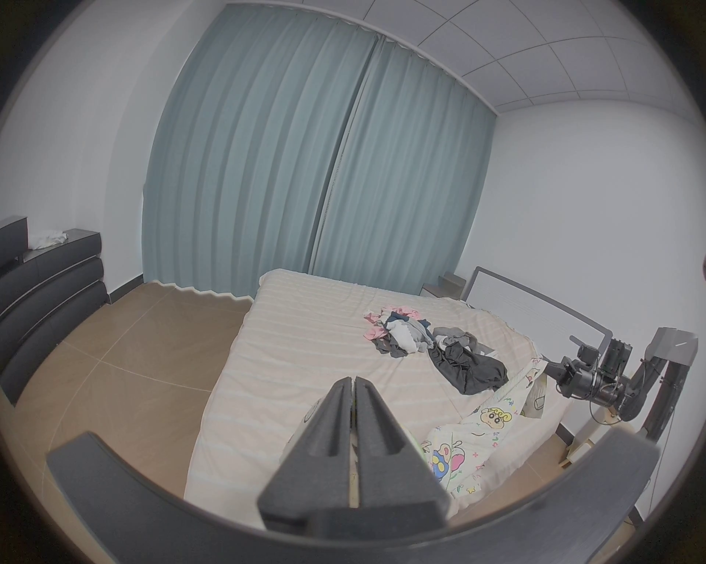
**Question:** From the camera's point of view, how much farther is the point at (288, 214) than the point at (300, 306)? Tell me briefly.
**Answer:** That's about 1.6 ft.

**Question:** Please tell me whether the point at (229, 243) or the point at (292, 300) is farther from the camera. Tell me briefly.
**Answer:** It would be the point at (229, 243).

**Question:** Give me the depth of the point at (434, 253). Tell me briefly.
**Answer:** About 6.7 ft.

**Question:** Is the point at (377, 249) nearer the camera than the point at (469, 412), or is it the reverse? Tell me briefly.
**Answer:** The point at (469, 412) is closer to the camera.

